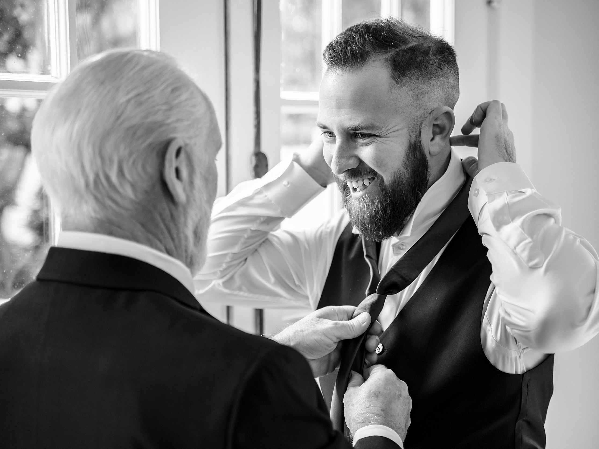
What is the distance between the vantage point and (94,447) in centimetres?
66

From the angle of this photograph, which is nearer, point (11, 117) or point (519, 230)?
point (519, 230)

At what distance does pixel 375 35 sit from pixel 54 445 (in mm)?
1005

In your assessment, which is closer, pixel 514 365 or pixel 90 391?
pixel 90 391

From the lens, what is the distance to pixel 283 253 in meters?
1.57

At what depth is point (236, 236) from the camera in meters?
1.52

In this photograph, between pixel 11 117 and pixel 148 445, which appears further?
pixel 11 117

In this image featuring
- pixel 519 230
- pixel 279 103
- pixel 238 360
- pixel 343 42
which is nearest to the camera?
pixel 238 360

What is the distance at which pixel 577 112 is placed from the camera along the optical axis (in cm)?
209

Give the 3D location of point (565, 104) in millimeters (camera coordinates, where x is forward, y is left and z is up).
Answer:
(2070, -964, 434)

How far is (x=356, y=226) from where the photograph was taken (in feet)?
4.34

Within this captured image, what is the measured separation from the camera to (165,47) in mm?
1513

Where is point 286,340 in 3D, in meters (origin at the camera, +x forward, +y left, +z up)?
(1.14, 0.03, -0.23)

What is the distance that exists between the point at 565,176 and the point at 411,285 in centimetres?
112

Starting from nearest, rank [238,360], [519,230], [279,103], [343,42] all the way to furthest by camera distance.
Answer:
[238,360] → [519,230] → [343,42] → [279,103]

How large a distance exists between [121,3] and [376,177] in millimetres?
817

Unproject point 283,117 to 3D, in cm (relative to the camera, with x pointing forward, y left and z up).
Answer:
(175, 5, 33)

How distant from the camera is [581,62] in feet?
6.83

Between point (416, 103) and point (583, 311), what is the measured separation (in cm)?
54

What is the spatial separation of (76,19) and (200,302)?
0.81m

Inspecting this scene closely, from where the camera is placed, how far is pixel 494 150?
122 centimetres

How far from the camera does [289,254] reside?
5.13ft

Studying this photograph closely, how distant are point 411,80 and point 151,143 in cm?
70
